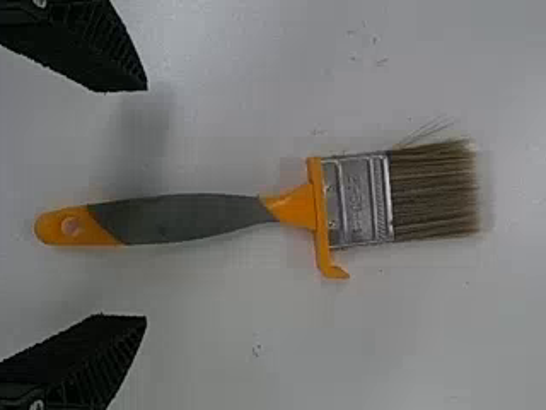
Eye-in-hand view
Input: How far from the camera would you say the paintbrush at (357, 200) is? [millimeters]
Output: about 190 mm
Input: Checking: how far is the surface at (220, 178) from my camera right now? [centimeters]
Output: about 19.8 cm
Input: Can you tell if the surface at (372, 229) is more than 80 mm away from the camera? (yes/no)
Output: yes
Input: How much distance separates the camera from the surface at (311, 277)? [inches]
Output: about 8.1 in
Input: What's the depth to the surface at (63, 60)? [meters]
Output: about 0.139 m
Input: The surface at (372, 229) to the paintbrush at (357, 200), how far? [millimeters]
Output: about 17 mm
